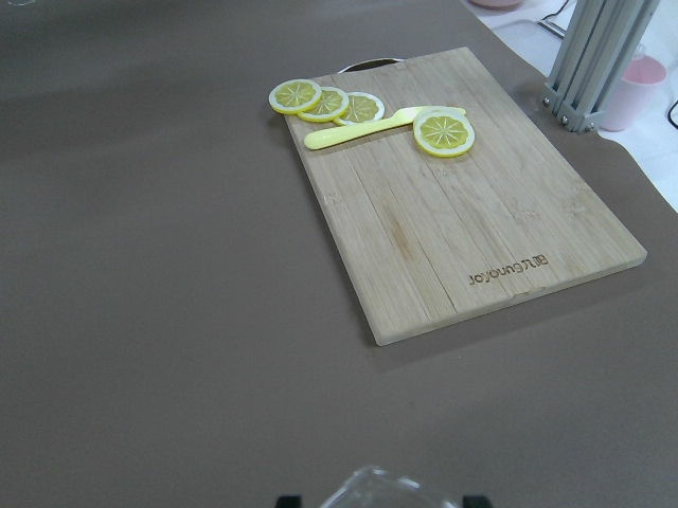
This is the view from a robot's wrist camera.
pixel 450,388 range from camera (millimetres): 355
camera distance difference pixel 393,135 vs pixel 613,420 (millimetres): 153
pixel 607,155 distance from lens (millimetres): 490
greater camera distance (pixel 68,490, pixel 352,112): pixel 352,112
